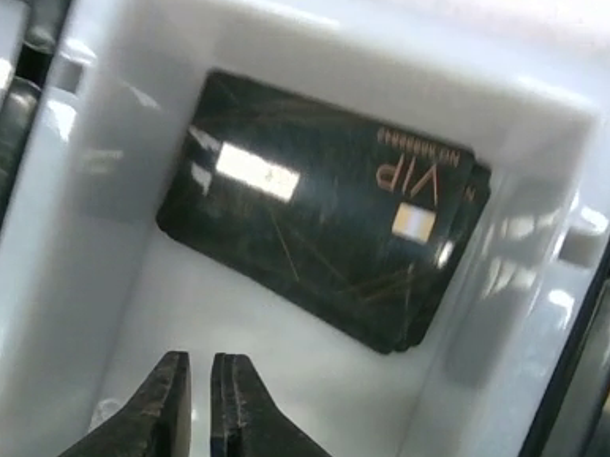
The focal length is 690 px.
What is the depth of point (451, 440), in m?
0.149
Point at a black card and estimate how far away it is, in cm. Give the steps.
Position in the image: (331, 201)
Opposite edges: (181, 160), (457, 262)
Size in pixels = sqrt((457 - 181)**2 + (262 - 160)**2) = 294 px
Actual size ~ 9.0 cm
Distance = focal length * actual size / size in pixels = 690 * 9.0 / 294 = 21.1 cm
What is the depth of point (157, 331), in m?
0.229
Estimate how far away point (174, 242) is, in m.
0.227
